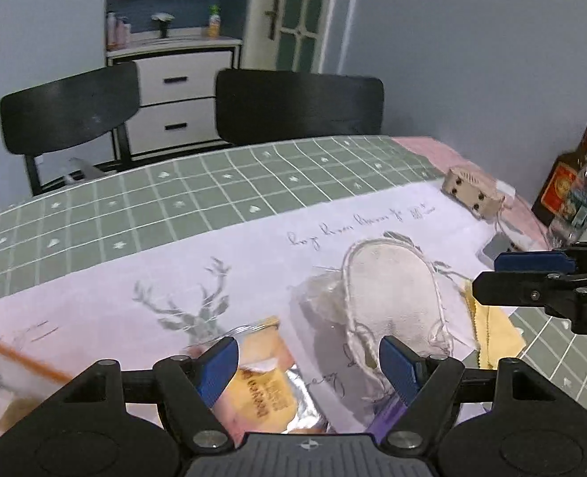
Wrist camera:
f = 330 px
Q: The yellow snack packet located at (x=269, y=391) nearer to the lens than the yellow cloth located at (x=491, y=329)? Reply YES or NO.
A: YES
Q: What depth would a depth sensor at the camera report for the small beige box located at (x=471, y=191)? No need to be exact. Reply in plain English.
A: The depth is 0.53 meters.
Q: How far is the pale drawstring pouch located at (x=389, y=295) from where the picture was taken? No need to be exact. Reply in plain English.
A: It's roughly 0.29 meters from the lens.
